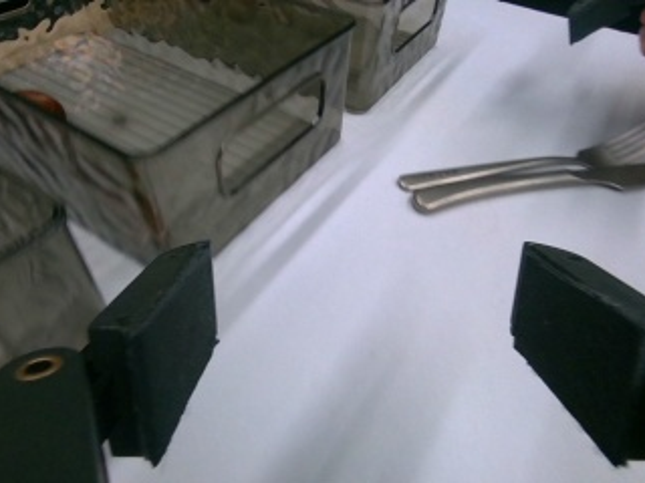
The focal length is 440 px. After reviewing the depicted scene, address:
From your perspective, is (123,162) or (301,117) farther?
(301,117)

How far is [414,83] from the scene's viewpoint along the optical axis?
347 mm

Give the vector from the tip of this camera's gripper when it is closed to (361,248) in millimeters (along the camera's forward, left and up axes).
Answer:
(118, -10, 4)

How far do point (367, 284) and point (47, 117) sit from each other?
0.152 m

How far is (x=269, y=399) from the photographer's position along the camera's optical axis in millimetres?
176

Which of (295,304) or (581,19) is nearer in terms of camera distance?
(295,304)

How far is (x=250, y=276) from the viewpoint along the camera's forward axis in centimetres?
21.5

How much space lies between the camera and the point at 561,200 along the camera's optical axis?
10.47 inches

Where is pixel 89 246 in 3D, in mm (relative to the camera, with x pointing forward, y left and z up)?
(221, 117, -3)

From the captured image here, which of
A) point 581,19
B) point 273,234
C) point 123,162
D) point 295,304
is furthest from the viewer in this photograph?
point 581,19

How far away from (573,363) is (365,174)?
0.203 meters

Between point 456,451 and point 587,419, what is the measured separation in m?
0.104

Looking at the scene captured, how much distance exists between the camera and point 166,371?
0.244ft

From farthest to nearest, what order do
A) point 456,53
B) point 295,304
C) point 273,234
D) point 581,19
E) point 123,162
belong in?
point 456,53, point 581,19, point 273,234, point 295,304, point 123,162

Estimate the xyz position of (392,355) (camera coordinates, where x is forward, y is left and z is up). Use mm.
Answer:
(192, -31, -50)

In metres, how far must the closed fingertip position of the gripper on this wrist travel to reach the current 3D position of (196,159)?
0.094

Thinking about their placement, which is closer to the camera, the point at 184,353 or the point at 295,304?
the point at 184,353

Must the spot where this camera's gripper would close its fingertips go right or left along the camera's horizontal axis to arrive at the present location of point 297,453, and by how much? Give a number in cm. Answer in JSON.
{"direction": "left", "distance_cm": 2.0}

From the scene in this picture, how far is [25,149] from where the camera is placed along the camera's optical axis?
20.1 cm

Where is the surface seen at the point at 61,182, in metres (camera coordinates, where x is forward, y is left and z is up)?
(0.202, 0.120, 0.027)

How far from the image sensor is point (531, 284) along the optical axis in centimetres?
9.0

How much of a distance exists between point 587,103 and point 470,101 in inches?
3.80

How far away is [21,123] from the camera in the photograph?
18.4cm

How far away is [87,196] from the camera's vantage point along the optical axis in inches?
7.70

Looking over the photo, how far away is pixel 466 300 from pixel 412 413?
0.213 ft

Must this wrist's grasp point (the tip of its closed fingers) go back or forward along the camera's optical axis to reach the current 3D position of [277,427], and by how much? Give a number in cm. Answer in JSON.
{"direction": "forward", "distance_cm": 5.6}
